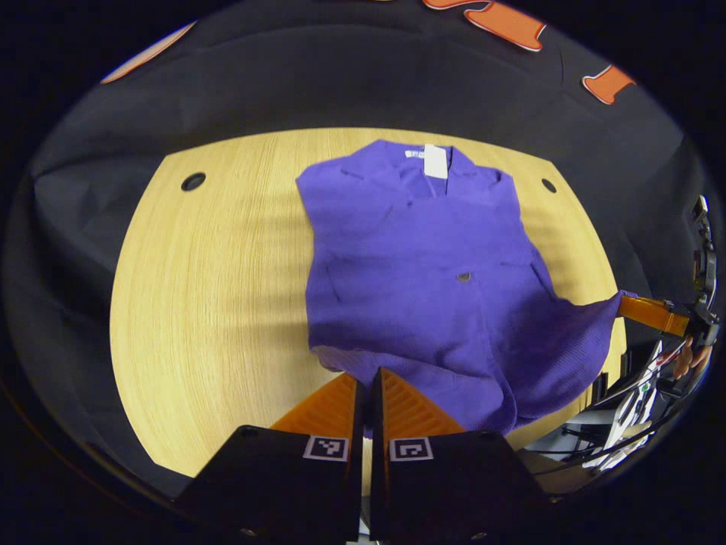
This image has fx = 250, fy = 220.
- From this vantage point, how far off is the spot at pixel <330, 306>?
- 12.6 in
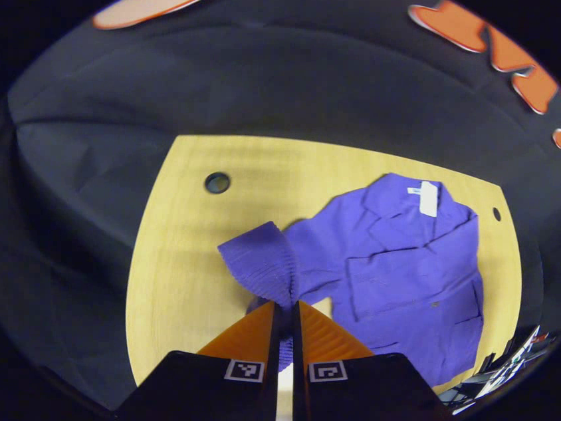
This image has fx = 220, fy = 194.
- From this vantage point, how far off is the spot at pixel <351, 241>?
- 14.9 in
